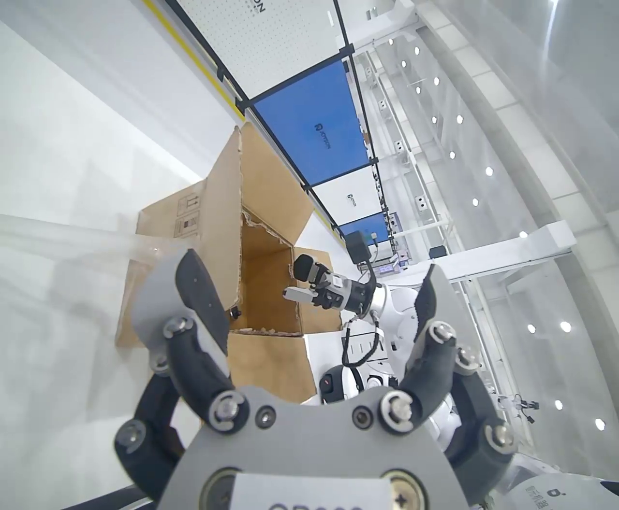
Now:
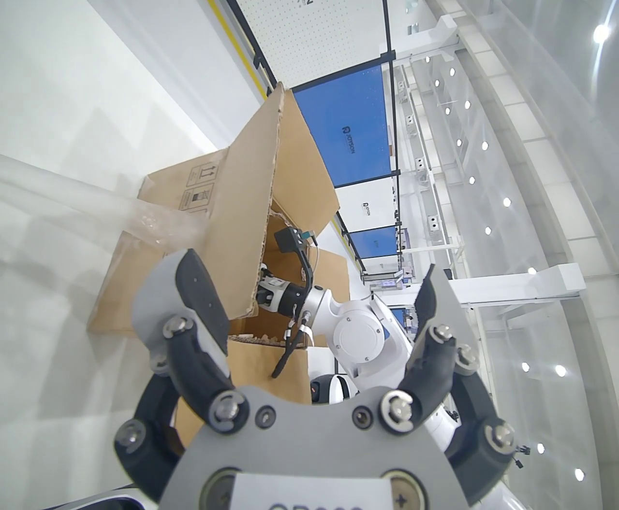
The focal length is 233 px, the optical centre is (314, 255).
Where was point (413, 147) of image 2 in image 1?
[390, 131]
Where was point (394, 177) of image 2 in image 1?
[374, 165]
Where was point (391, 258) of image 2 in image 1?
[384, 243]
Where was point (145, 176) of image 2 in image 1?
[140, 211]
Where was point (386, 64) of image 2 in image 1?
[346, 58]
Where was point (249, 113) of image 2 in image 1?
[222, 126]
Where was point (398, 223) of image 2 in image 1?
[385, 209]
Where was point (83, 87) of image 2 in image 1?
[75, 147]
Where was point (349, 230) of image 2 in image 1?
[338, 223]
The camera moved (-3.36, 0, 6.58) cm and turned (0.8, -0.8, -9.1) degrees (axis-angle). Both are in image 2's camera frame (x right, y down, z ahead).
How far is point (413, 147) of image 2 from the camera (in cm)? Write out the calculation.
In image 1: (390, 131)
Lens distortion: small
Without the rotation = (390, 131) rotated by (-0.8, 0.8, 9.1) degrees = (411, 148)
Disparity in x = 411 − 413 = -2 px, too small to triangulate
Depth ≈ 626.1 cm
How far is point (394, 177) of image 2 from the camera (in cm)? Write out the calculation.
In image 1: (374, 165)
Lens distortion: small
Without the rotation = (374, 165) rotated by (-0.8, 0.8, 9.1) degrees = (390, 179)
Disparity in x = 390 − 394 = -4 px, too small to triangulate
Depth ≈ 299.6 cm
